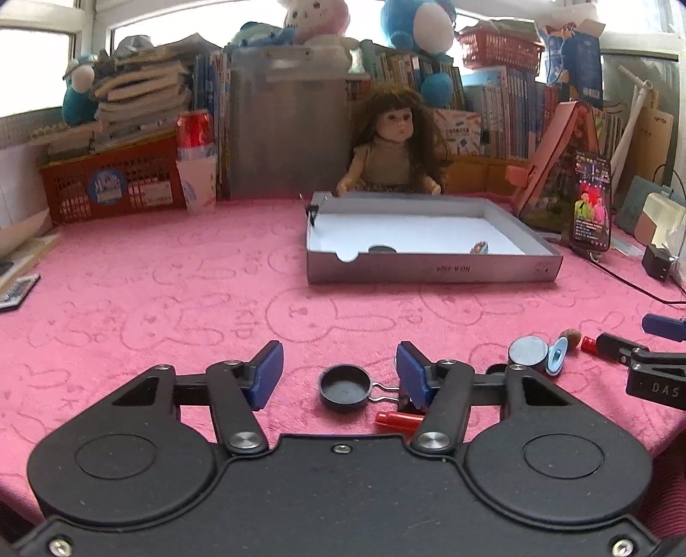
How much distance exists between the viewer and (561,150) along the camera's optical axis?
428 mm

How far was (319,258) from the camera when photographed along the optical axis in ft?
1.00

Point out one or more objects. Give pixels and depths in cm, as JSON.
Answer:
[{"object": "pink cloth", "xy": [172, 273], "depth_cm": 33.2}, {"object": "grey tray", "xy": [434, 267], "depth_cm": 31.4}, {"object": "black cap", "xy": [345, 387], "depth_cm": 19.5}]

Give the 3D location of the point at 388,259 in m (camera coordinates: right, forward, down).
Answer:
(0.045, 0.308, -0.010)

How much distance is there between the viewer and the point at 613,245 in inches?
17.98

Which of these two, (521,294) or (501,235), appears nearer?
(521,294)

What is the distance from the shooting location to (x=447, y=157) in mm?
623

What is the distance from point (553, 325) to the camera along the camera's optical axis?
0.26m

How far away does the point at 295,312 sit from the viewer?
0.28 meters

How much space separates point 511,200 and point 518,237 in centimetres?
20.0

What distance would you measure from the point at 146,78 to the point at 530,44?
86.8cm

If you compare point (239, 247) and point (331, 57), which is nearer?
point (239, 247)

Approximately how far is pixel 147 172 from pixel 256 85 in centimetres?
27.2

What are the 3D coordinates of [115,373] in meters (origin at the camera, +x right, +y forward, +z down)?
(-0.174, 0.192, 0.080)

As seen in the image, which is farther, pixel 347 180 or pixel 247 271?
pixel 347 180

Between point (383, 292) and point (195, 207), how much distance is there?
1.289ft

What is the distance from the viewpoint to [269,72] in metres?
0.52

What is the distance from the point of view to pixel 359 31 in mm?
592
